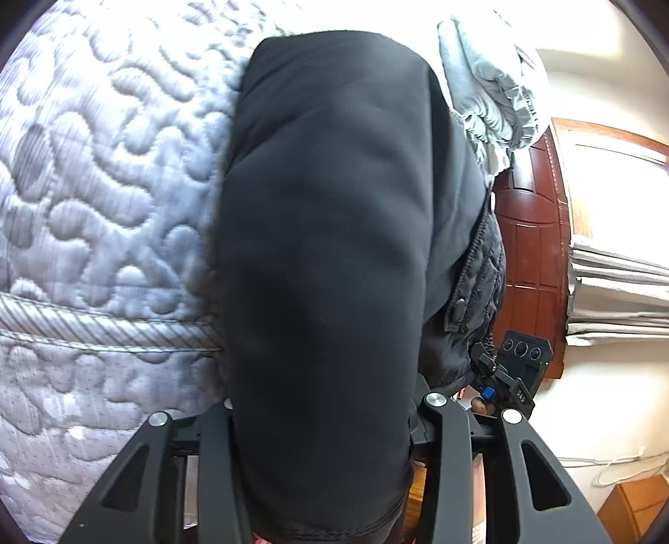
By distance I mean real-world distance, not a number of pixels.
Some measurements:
<question>Compute the norm of the vector from the point at (x=184, y=292) to the point at (x=240, y=404).</question>
<answer>approx 2.5 in</answer>
<question>checking depth order, the point at (x=532, y=406) or the point at (x=184, y=292) nearer the camera?</question>
<answer>The point at (x=184, y=292) is closer to the camera.</answer>
<question>Tell me: the point at (x=379, y=156) or the point at (x=218, y=382), which is nearer the camera?</question>
<answer>The point at (x=379, y=156) is closest.</answer>
<question>Now find how far the point at (x=146, y=280) is from the point at (x=344, y=319).</question>
<answer>Straight line: 3.3 in.</answer>
<question>How far is the point at (x=532, y=406) away from the point at (x=379, y=156)?</question>
<answer>My estimate is 12.5 in.</answer>
<question>Could you estimate how far the point at (x=146, y=280) is from the camera?</question>
<answer>Roughly 3.5 in from the viewpoint.</answer>
